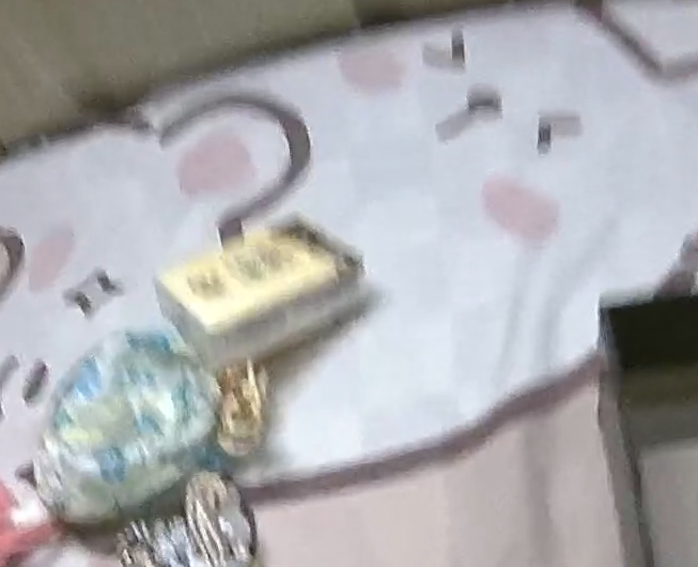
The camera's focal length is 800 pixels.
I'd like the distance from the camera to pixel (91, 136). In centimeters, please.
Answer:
47.9 cm
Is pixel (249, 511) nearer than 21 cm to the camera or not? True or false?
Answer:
false
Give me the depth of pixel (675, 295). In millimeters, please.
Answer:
232 mm
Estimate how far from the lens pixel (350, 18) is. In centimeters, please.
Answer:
45.1 cm
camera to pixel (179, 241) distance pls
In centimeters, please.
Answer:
40.4 cm
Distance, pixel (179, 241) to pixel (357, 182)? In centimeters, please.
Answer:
9.6 cm
